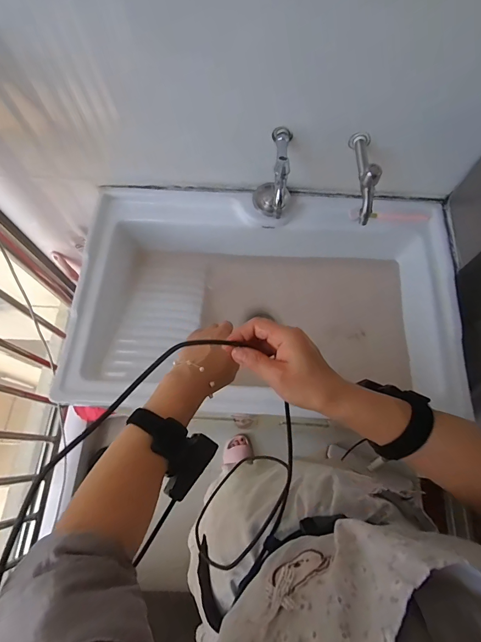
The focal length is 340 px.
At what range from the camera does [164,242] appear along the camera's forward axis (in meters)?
0.868

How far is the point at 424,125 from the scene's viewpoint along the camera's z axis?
753 mm

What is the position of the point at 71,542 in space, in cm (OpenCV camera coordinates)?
(-12.1, 15.8, 24.8)

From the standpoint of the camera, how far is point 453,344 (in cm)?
68.0

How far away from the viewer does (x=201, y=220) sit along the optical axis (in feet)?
2.728

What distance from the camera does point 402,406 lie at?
0.316m

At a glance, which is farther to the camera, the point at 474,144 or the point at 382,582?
the point at 474,144

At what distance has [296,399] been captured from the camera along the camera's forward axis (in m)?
0.315

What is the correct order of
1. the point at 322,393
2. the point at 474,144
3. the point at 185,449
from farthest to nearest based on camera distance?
the point at 474,144 → the point at 185,449 → the point at 322,393

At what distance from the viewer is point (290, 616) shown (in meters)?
0.235

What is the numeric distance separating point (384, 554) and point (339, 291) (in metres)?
0.703

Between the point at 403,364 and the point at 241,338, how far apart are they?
66.0 centimetres

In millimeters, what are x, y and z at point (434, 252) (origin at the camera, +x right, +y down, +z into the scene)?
(450, -159, 784)

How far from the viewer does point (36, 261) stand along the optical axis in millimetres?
1074

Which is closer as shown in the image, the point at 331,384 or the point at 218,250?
the point at 331,384

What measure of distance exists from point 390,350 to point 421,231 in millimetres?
302

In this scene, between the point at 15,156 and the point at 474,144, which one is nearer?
the point at 474,144

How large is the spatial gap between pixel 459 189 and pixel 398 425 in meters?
0.698

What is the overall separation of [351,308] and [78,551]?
0.771 metres

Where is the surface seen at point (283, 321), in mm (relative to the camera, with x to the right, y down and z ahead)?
(113, 1, 905)

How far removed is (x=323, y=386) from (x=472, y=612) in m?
0.170

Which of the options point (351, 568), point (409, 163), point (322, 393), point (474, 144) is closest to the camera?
point (351, 568)

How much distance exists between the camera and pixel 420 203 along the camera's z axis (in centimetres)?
81.6
